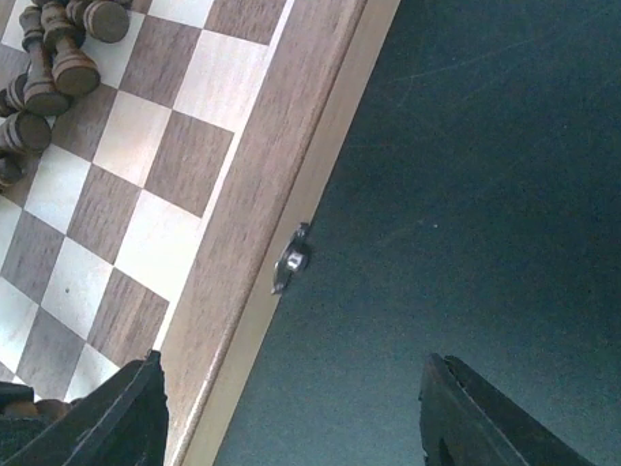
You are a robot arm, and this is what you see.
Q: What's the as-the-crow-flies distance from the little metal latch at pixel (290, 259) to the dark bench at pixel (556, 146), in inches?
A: approximately 3.5 in
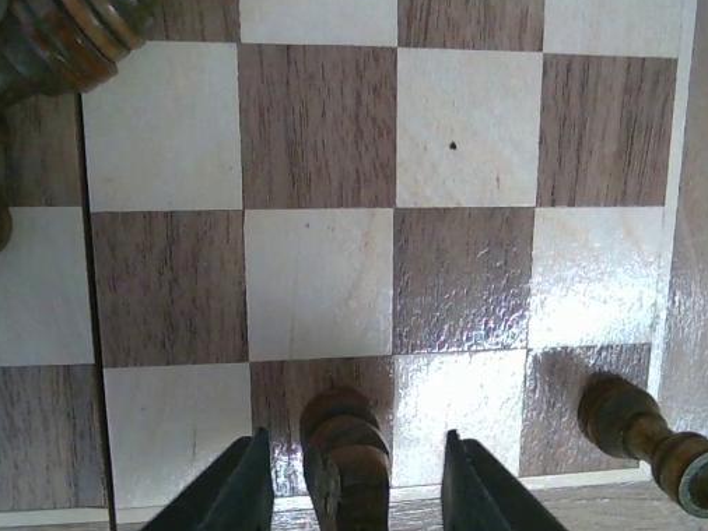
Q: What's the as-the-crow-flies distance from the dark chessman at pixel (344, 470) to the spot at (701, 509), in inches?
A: approximately 2.5 in
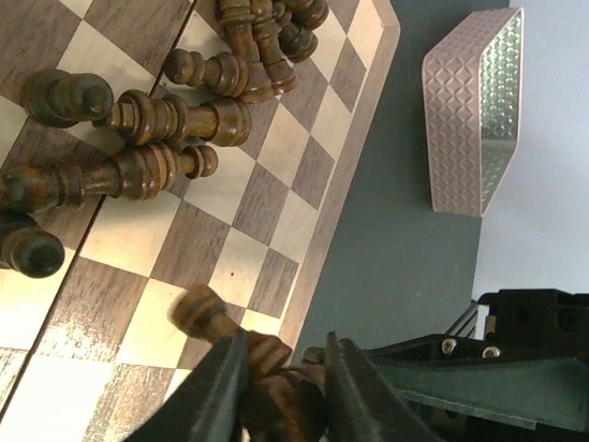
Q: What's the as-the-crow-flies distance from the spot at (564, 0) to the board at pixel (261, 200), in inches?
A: approximately 25.5 in
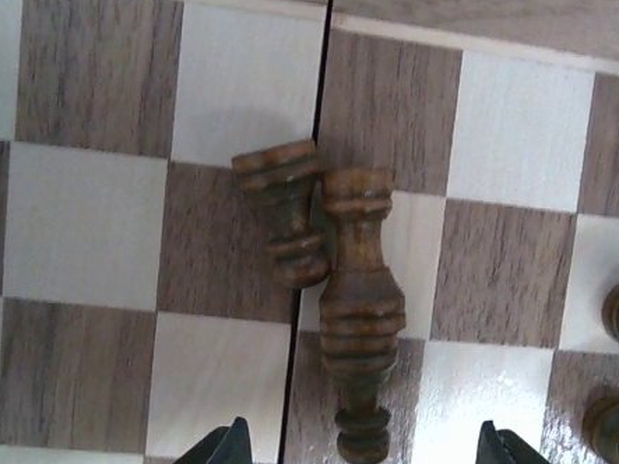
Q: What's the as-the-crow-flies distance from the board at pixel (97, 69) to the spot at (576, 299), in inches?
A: approximately 4.3 in
